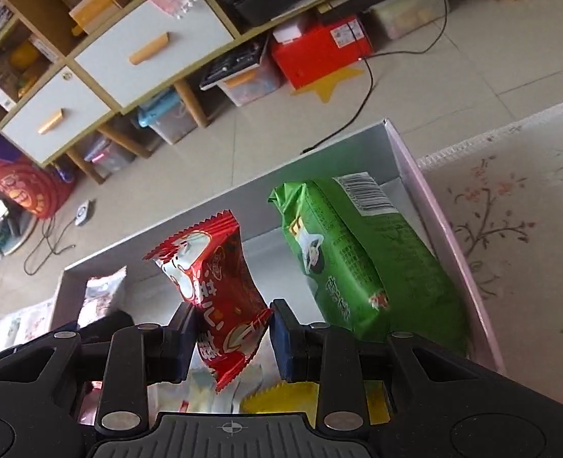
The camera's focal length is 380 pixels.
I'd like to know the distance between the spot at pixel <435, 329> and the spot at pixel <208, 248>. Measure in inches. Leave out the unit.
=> 3.6
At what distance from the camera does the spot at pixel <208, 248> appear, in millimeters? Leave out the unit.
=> 133
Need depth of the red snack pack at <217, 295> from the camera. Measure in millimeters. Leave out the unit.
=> 128
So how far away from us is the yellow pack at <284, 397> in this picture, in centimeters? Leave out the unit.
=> 15.4
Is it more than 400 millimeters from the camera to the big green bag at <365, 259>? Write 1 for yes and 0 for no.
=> 0
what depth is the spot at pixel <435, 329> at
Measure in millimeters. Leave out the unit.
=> 137
